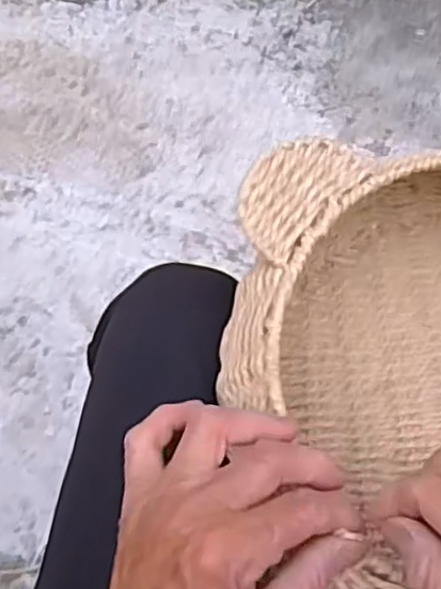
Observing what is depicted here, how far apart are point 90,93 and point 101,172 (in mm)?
207

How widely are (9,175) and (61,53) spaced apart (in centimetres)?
31.2

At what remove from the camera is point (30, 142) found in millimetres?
1247

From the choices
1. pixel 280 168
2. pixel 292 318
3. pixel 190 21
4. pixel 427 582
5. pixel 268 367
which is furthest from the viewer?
pixel 190 21

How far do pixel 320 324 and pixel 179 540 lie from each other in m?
0.235

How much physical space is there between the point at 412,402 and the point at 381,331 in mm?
53

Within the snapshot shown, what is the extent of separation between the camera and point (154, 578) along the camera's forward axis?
0.303m

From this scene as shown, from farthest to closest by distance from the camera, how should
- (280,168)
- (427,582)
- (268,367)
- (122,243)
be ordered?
(122,243)
(280,168)
(268,367)
(427,582)

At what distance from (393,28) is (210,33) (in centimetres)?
35.1

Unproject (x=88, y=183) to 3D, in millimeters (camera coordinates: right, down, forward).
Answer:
(-207, -181, 1179)

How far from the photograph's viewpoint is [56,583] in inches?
16.92

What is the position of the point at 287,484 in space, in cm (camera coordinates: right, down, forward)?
(3.1, 8.4, 32.4)

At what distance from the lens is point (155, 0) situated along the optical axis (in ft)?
4.684

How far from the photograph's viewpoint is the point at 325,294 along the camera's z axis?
20.13 inches

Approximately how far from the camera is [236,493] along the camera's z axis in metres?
0.314

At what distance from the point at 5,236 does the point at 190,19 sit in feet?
1.863

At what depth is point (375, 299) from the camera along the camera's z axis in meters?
0.509

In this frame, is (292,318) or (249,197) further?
(292,318)

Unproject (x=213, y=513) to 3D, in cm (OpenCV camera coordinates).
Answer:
(-0.1, 9.0, 30.6)

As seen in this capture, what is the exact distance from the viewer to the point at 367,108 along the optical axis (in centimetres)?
119.4

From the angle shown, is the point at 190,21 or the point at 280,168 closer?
the point at 280,168

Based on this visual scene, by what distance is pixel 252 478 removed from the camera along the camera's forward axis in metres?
0.316

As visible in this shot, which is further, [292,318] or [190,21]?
[190,21]
